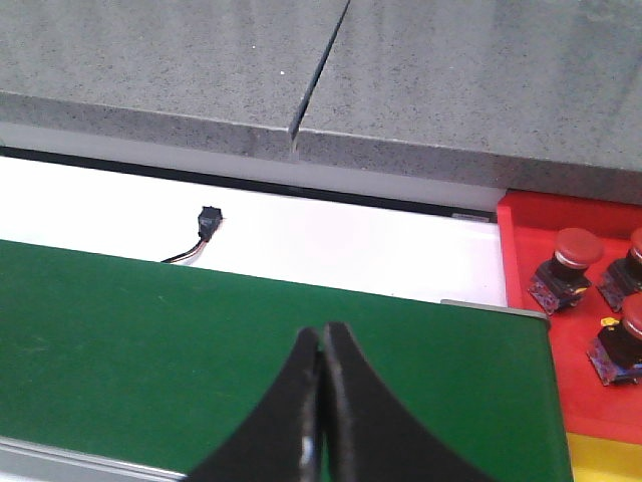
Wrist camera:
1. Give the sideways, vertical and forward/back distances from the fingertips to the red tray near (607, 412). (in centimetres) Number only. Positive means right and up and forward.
+21.8, -19.4, +21.3
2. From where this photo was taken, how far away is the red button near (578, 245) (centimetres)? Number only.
40.1
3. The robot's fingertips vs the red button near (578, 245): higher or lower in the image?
lower
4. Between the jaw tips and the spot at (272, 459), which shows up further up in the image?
the jaw tips
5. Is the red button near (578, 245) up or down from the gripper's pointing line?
down
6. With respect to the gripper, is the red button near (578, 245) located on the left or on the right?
right
